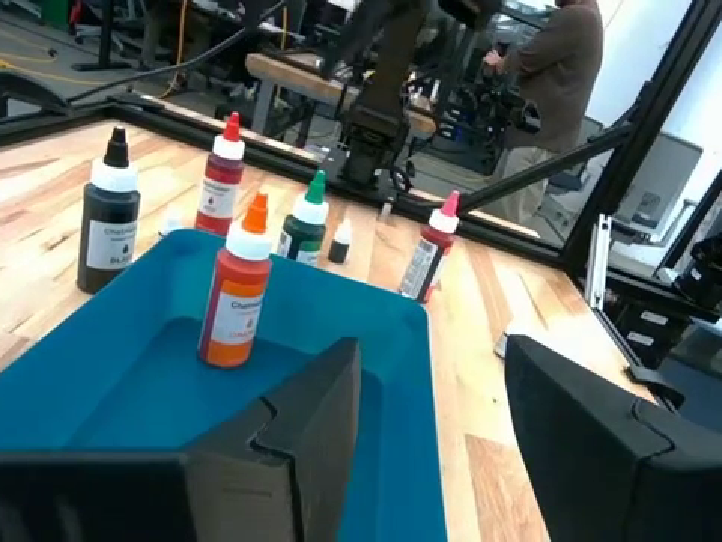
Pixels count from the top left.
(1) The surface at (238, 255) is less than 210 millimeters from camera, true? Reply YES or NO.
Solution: NO
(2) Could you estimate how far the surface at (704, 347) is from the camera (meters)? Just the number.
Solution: 1.475
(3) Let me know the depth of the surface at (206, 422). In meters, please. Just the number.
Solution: 0.292
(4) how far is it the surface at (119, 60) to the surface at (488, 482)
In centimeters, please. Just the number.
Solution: 510.6
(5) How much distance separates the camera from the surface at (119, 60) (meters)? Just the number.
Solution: 4.456
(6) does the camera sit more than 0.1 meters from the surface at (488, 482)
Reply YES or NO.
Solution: YES
